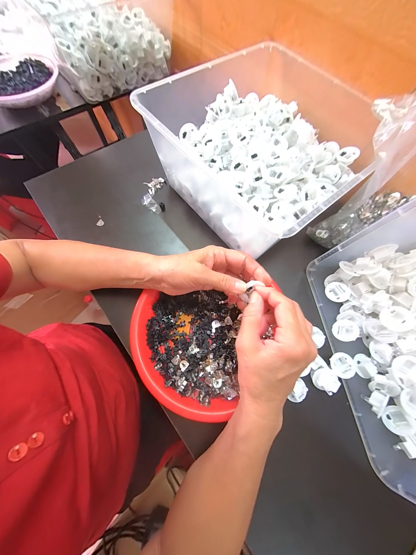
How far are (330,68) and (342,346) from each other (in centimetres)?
45.0

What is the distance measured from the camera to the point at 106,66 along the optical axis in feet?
1.43

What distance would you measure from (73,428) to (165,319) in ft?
0.53

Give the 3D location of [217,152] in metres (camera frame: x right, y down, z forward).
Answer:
(0.016, -0.218, 0.324)

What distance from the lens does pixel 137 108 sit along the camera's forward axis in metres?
0.25

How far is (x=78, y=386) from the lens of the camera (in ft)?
0.86

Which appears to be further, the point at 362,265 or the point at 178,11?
the point at 178,11

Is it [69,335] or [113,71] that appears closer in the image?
[69,335]

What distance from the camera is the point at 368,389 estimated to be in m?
0.26

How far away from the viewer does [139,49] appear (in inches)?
17.41

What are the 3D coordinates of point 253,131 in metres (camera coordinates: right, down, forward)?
(0.076, -0.245, 0.313)

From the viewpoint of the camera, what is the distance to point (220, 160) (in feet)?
1.07

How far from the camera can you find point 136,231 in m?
0.35

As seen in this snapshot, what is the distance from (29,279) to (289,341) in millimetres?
356

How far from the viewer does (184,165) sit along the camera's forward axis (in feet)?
1.08

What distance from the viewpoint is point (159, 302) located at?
29.0 centimetres

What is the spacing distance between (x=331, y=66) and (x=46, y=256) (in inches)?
20.94

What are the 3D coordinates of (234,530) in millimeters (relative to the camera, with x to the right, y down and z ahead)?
(26, 246, 181)

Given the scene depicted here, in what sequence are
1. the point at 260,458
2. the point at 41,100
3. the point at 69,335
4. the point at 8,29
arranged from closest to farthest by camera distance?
the point at 260,458
the point at 69,335
the point at 41,100
the point at 8,29

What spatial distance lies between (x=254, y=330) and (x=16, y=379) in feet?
0.87

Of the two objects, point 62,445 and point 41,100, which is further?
point 41,100

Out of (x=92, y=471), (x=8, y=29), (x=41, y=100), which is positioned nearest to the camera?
(x=92, y=471)

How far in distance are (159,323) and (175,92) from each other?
366 mm
